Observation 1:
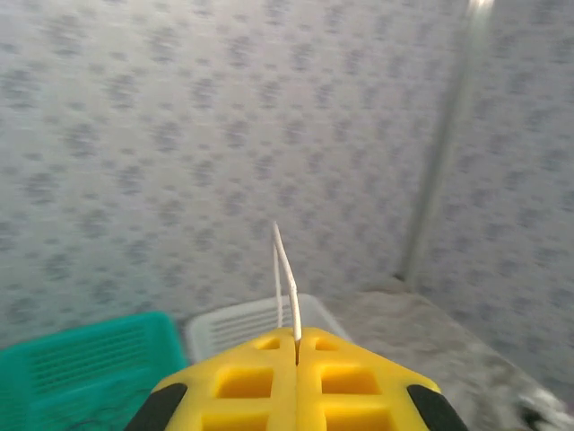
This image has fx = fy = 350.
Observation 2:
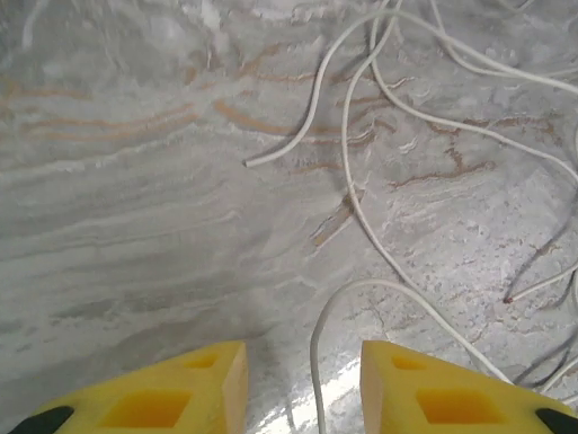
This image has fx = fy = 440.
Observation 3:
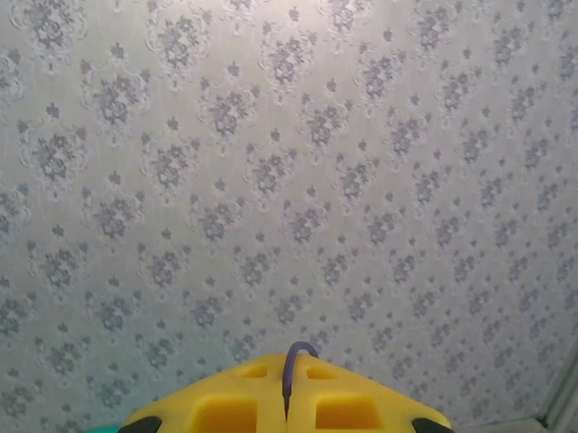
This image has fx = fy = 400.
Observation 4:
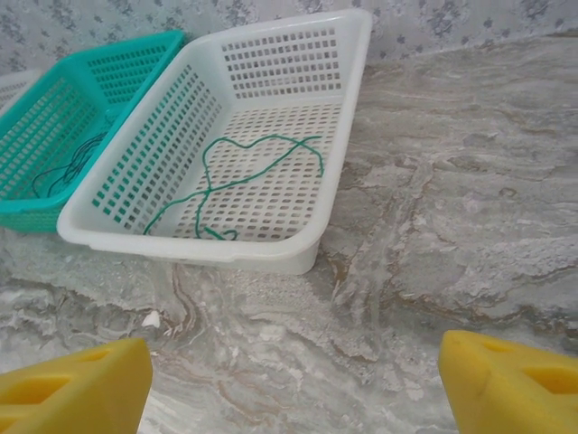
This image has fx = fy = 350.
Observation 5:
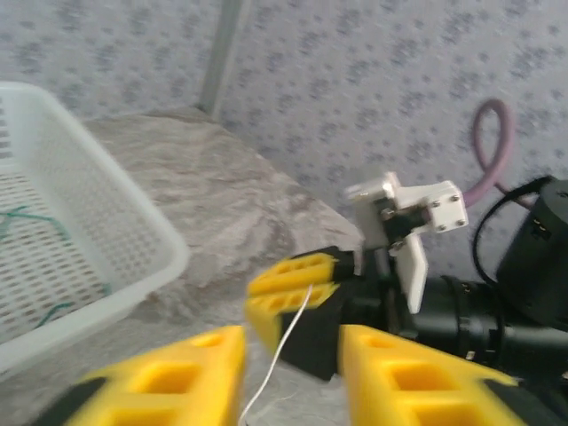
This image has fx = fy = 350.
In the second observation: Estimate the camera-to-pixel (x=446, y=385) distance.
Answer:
71 mm
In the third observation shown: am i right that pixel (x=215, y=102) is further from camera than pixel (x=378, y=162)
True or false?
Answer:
false
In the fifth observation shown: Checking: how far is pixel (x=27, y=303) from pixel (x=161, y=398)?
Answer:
363 mm
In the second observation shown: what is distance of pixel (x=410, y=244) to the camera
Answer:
145 mm
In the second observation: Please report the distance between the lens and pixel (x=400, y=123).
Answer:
149 mm
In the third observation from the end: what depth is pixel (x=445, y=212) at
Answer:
590 mm
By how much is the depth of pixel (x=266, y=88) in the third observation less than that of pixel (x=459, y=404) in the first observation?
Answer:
205 mm
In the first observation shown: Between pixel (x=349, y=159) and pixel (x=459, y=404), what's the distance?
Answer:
523 mm
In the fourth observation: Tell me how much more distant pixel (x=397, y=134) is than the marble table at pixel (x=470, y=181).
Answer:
67 mm
